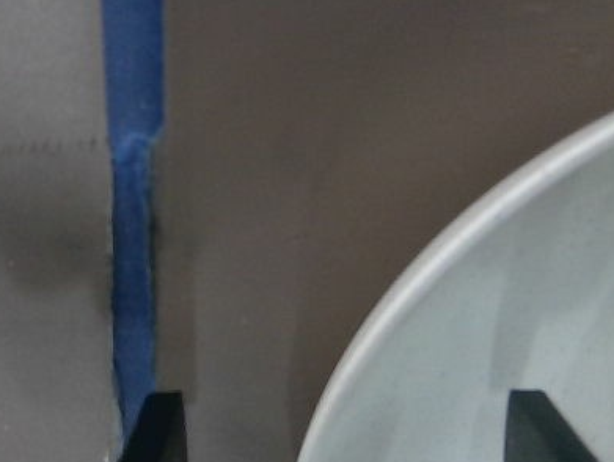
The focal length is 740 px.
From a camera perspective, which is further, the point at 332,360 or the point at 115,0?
the point at 332,360

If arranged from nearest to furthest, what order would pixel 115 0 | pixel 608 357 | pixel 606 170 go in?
pixel 115 0
pixel 606 170
pixel 608 357

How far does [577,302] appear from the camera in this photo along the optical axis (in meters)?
0.157

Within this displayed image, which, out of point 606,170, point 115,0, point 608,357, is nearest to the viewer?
point 115,0

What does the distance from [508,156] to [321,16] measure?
0.048 m

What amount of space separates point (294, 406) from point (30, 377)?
5.8 centimetres

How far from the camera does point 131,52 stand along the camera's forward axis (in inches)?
5.01

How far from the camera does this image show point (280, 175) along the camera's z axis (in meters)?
0.142

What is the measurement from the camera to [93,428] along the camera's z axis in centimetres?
16.1

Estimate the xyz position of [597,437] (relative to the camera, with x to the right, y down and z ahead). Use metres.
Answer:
(0.070, 0.050, 0.178)

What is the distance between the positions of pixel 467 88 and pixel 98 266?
0.079 m

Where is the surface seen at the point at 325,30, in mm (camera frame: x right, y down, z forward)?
(3, -36, 132)

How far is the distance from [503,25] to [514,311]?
0.057m

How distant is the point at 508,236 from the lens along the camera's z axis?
5.66 inches

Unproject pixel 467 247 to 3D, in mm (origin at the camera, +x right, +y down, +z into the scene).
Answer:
(31, 3, 143)

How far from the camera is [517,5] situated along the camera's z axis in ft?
0.446

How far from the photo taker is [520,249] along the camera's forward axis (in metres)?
0.145

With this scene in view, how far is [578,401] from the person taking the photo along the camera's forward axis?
0.565 feet

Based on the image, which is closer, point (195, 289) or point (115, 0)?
point (115, 0)

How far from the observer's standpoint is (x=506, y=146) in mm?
148

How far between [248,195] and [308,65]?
0.027m

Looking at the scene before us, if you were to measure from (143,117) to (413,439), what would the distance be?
9.1 centimetres
